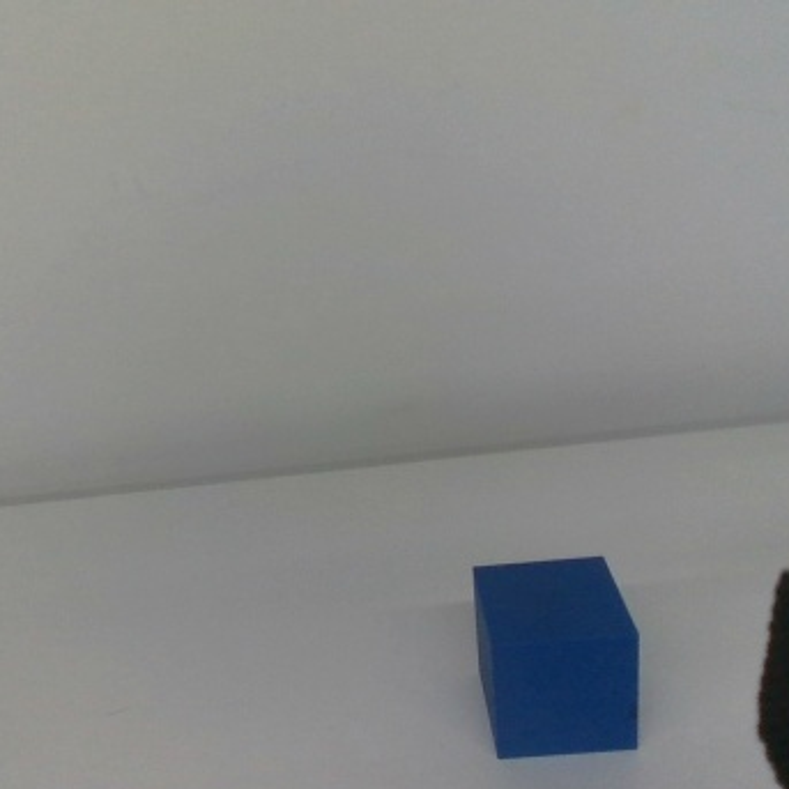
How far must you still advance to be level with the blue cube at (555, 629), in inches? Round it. about 8 inches
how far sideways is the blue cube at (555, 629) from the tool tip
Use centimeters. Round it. 8 centimeters to the right
